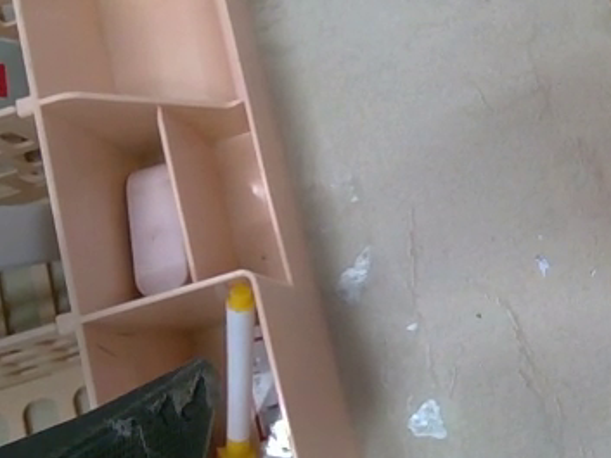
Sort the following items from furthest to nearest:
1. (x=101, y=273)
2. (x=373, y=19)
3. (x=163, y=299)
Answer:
(x=373, y=19), (x=101, y=273), (x=163, y=299)

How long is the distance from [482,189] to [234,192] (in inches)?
4.33

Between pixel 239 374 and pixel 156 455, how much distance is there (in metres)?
0.156

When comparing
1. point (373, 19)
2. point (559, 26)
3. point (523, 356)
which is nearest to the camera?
point (523, 356)

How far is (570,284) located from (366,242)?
0.094 meters

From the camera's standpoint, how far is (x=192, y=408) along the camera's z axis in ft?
0.473

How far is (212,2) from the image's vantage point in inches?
13.79

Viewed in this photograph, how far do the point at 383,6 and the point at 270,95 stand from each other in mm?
69

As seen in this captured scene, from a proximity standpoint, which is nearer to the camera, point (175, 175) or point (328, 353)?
point (175, 175)

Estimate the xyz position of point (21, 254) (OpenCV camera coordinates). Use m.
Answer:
(-0.090, 0.009, 0.272)

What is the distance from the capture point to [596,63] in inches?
12.83

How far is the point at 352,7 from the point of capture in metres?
0.363

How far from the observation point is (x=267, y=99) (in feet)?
1.184

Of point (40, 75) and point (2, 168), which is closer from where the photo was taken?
point (40, 75)

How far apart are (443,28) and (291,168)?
0.097 meters

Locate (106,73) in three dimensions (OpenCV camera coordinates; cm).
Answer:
(-8.3, -6.7, 35.2)

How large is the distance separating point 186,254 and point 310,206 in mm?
71

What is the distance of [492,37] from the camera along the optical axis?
0.342 meters

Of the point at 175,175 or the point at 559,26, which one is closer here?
the point at 175,175

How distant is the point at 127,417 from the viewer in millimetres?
120

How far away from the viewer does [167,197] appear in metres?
0.316

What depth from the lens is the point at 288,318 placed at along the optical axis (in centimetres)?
28.2

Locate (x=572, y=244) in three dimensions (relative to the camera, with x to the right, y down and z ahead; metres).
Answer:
(0.118, 0.007, 0.315)
